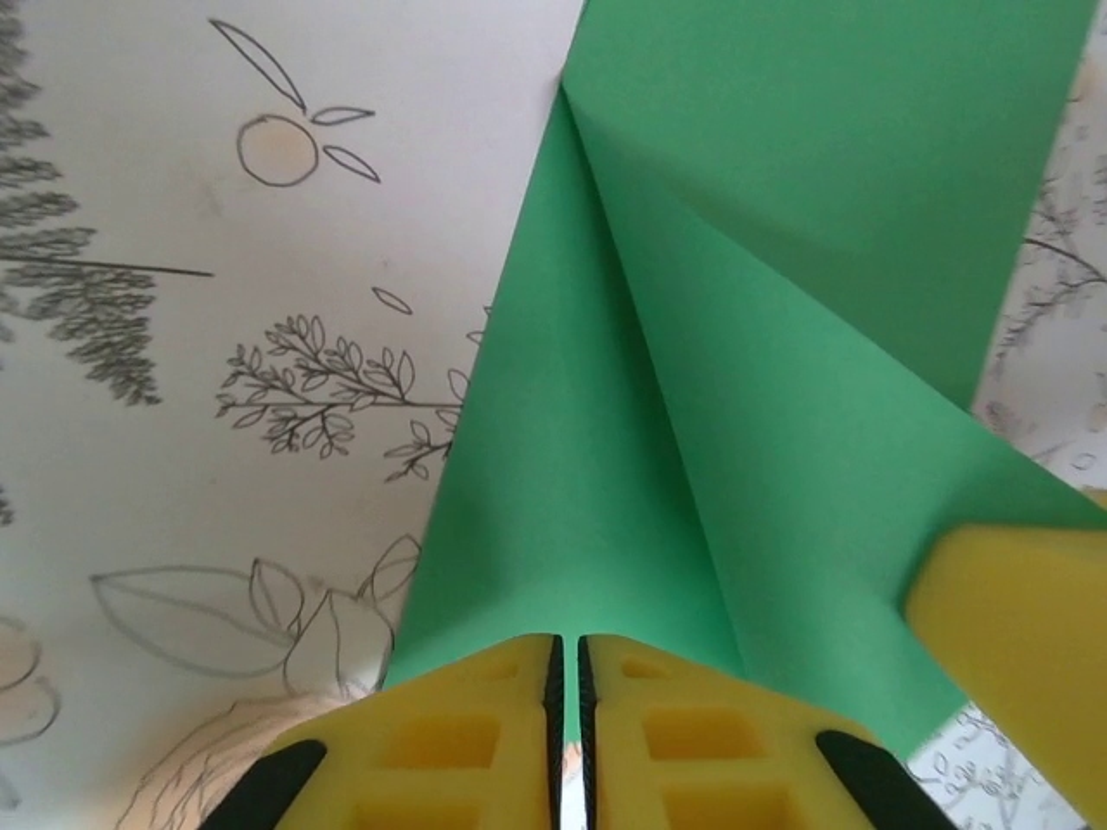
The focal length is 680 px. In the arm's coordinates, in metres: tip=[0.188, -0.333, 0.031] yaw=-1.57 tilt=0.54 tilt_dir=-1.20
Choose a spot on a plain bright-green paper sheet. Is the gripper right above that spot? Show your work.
Plain bright-green paper sheet: at (720, 445)
Where the gripper would land: (524, 612)
Offset right in the image ≈ 0.019 m
Offset up in the image ≈ 0.031 m
Image right, in the arm's axes = (cos(yaw), sin(yaw)) = (cos(-1.57), sin(-1.57)) = (0.001, -1.000)
Image up, in the arm's axes = (-sin(yaw), cos(yaw)) = (1.000, 0.001)
Move = offset right × image right + offset up × image up = 0.019 × (0.001, -1.000) + 0.031 × (1.000, 0.001) = (0.031, -0.019) m
New position = tip + move = (0.188, -0.333) + (0.031, -0.019) = (0.219, -0.352) m
Length of the move = √(0.031² + (-0.019)²) = 0.036 m
Lined up (within 0.02 m)? 0.036 ≥ 0.02, so no
